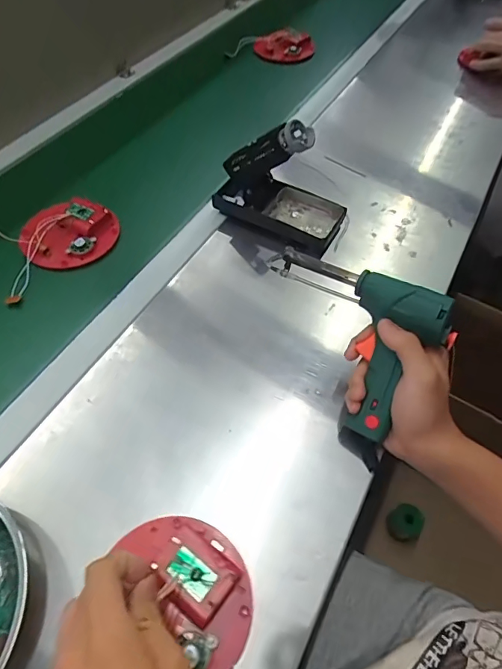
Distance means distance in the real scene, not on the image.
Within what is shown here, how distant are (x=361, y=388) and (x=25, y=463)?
315mm

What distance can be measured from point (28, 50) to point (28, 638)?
105.0cm

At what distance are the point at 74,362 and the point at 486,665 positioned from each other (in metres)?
0.50

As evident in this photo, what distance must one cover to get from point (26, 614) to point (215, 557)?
0.15 meters

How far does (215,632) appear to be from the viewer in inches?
12.88

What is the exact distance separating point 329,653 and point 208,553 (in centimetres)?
18.5

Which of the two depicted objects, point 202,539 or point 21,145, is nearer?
point 202,539

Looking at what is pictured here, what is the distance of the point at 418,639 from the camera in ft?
1.36

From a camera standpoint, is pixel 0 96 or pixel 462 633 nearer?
pixel 462 633

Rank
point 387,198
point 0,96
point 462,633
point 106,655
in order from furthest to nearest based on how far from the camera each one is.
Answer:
point 0,96 > point 387,198 > point 462,633 > point 106,655

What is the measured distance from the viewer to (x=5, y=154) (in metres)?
1.16

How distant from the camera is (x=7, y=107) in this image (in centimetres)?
100.1

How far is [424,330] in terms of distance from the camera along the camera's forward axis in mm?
391

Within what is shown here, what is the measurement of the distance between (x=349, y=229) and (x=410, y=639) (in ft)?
1.56

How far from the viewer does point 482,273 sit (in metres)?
1.10

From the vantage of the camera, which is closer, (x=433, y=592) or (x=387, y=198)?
(x=433, y=592)

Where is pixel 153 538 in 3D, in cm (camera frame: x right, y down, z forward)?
(-8.0, 16.8, 36.5)

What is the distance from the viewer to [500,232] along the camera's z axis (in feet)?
3.05

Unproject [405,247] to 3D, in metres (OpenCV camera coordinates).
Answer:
(0.206, -0.116, 0.594)

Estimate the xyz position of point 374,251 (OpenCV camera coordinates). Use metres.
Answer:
(0.162, -0.109, 0.584)

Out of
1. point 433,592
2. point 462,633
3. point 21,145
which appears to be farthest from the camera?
point 21,145

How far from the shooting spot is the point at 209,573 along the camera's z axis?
33.7cm

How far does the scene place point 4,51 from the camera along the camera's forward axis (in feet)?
3.05
